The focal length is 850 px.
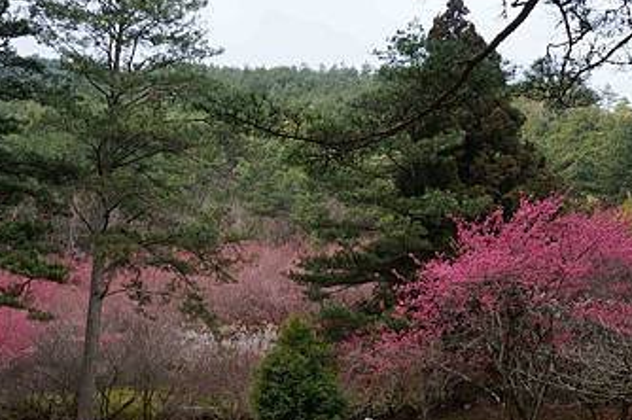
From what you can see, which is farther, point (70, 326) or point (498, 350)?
point (70, 326)

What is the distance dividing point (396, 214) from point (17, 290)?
9.46 m

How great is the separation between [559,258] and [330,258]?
705 centimetres

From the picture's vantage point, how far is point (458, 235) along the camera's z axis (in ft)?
67.0

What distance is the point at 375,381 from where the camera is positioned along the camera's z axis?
67.9 feet

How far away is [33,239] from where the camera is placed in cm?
2129

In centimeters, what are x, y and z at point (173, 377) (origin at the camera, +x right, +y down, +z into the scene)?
(-429, 503, 2510)

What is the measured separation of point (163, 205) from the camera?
2257 cm

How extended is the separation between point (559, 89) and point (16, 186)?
18.5 meters

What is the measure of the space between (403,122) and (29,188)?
18426 millimetres

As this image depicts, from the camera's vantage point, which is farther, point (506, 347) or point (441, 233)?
point (441, 233)

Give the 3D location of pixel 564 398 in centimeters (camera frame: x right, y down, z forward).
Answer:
(565, 429, 1933)

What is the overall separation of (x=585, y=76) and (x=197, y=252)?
16.8 m

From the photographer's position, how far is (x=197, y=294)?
2309cm

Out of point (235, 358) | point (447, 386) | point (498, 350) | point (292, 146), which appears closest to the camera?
point (292, 146)

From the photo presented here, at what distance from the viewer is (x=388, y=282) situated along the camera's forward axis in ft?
74.4

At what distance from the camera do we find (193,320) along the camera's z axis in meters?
23.9

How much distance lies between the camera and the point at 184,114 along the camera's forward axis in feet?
77.8

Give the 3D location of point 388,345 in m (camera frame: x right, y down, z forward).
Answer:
(1.61, 3.00, 18.69)

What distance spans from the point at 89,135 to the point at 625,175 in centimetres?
1876

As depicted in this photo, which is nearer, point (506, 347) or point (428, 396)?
point (506, 347)

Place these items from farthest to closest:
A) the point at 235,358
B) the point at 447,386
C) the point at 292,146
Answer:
1. the point at 235,358
2. the point at 447,386
3. the point at 292,146

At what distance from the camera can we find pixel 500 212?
19727 millimetres
